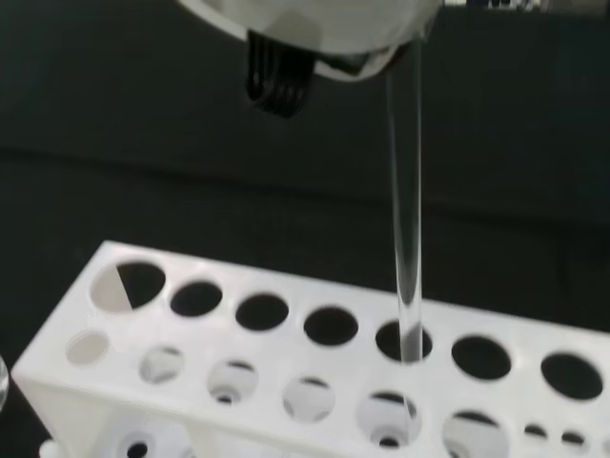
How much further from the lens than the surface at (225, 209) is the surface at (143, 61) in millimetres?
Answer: 157 millimetres
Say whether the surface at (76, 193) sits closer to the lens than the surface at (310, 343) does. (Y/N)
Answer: N
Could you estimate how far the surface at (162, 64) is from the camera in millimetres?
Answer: 559 millimetres
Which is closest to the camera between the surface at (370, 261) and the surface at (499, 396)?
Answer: the surface at (499, 396)
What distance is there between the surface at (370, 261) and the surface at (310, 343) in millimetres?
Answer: 153 millimetres
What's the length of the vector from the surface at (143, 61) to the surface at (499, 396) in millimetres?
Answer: 479 millimetres
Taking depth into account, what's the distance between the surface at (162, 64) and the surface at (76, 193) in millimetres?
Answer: 189 millimetres
